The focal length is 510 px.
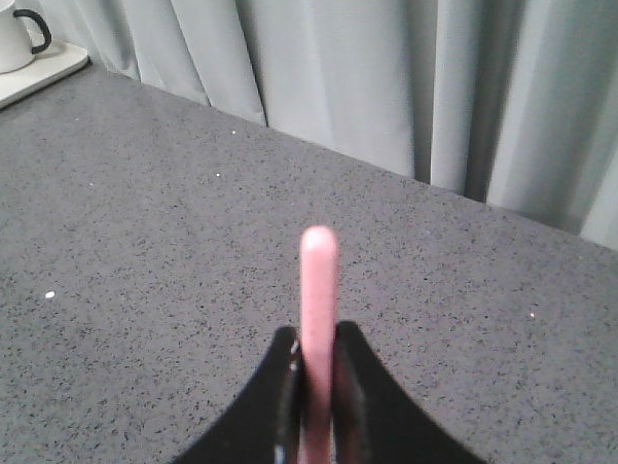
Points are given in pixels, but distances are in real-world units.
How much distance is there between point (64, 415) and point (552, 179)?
442 millimetres

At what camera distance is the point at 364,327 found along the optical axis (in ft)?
1.295

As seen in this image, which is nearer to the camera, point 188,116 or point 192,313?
point 192,313

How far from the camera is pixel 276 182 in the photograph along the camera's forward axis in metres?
0.531

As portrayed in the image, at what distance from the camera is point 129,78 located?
72.9 cm

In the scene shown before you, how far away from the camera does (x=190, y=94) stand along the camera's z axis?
658mm

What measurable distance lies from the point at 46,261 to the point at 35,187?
0.419 feet

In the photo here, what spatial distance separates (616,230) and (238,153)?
0.380 m

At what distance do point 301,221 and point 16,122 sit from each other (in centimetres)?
43.4

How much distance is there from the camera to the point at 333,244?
9.3cm

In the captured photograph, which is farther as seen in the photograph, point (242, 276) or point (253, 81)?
point (253, 81)

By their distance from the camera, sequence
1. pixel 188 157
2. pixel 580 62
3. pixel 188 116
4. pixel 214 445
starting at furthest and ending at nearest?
pixel 188 116
pixel 188 157
pixel 580 62
pixel 214 445

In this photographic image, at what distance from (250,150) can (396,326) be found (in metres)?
0.282

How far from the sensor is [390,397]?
0.266 feet

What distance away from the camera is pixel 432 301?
1.334 ft

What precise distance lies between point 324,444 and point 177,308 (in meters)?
0.342

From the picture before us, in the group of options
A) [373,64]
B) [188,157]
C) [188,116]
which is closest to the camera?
[373,64]

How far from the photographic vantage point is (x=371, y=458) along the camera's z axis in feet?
0.213

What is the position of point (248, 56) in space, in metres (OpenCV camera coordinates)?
(-0.067, -0.194, 0.558)

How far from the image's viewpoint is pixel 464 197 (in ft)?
1.613

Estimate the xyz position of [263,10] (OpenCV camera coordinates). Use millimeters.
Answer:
(-46, -226, 517)

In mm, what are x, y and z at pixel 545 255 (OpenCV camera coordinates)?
(200, 20, 430)

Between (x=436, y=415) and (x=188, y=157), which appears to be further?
(x=188, y=157)
